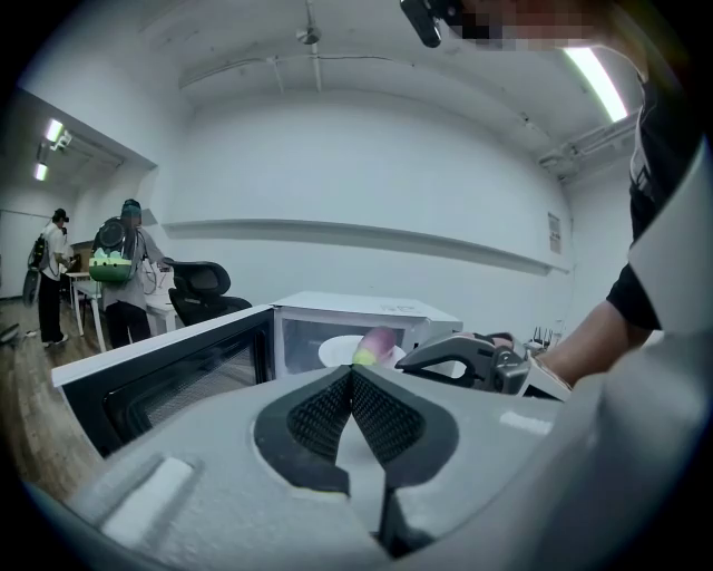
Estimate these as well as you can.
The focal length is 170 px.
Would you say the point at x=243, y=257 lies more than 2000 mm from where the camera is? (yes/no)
No.
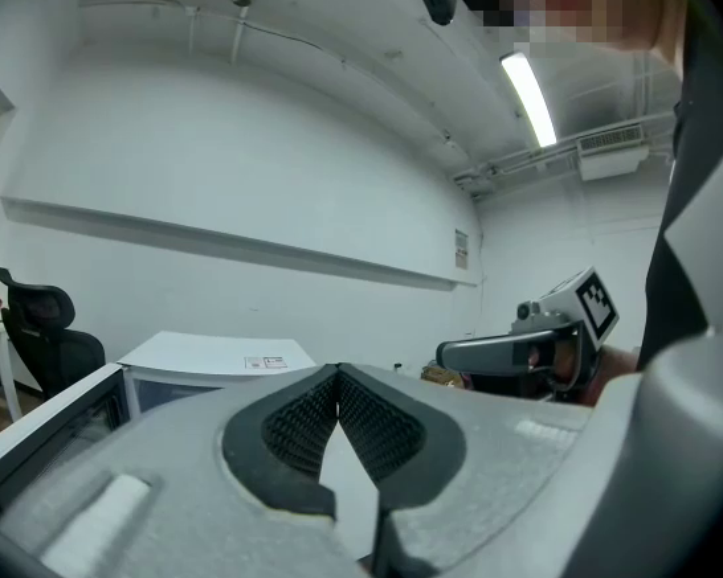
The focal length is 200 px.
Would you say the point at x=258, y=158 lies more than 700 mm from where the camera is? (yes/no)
Yes.
